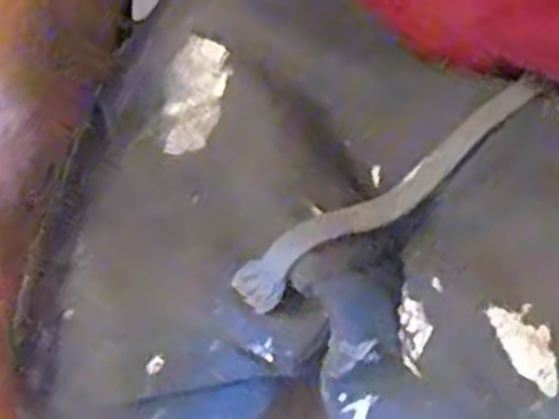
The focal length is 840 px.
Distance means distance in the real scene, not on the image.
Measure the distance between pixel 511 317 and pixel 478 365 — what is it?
0.022m

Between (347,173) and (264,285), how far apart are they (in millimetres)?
67

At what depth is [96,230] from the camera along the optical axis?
0.408 m

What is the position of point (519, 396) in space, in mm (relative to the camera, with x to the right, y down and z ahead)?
(88, 70, 328)

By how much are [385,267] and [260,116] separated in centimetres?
9.1

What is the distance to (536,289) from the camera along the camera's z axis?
0.345 metres

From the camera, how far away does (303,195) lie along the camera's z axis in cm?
39.9

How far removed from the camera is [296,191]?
39.9 cm

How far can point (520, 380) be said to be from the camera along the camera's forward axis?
1.083ft

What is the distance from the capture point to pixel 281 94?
402mm

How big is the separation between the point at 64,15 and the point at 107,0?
22 mm

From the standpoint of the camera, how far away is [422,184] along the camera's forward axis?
0.374m

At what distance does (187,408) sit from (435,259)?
0.649 feet

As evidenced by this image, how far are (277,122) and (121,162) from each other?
7.7 cm

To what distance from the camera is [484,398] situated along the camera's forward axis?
335mm

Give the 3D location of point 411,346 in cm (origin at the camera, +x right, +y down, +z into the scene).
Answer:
(5.5, 5.8, 36.8)

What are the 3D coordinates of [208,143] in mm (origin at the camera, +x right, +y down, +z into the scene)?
(-34, -31, 407)

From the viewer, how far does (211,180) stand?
0.406 metres
